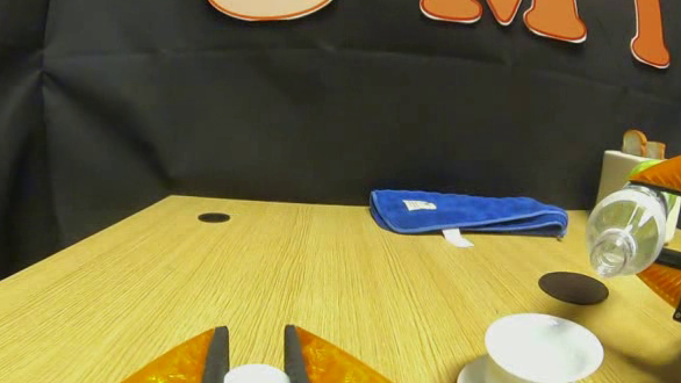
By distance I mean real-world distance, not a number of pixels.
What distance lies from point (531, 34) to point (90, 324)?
0.803 m

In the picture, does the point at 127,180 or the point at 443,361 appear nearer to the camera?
the point at 443,361

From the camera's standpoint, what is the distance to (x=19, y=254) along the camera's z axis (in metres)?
0.490

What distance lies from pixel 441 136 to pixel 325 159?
0.222 m

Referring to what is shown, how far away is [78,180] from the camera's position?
621 mm

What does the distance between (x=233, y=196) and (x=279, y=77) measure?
288 millimetres

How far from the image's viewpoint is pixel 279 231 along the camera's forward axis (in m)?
0.567

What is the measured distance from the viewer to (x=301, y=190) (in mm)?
724

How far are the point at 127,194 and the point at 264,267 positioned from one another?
1.460ft

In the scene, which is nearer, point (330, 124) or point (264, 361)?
point (264, 361)

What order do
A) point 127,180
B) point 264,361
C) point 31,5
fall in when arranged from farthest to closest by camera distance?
point 127,180, point 31,5, point 264,361

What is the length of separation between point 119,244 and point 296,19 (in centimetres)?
52.1

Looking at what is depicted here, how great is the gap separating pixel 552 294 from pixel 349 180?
443 mm

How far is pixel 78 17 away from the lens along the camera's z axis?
1.700 ft

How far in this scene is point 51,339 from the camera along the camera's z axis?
19.7 cm

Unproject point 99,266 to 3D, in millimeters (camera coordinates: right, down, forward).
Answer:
(-264, 101, 344)

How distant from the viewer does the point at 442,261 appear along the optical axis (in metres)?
0.487

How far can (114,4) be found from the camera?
539 millimetres

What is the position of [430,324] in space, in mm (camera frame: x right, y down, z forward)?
(89, 138, 321)

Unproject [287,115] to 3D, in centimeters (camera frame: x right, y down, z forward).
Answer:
(-9.4, -15.9, 66.6)

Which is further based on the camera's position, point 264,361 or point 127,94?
point 127,94

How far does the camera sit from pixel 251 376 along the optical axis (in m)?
0.106

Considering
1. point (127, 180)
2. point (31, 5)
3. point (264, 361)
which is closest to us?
point (264, 361)
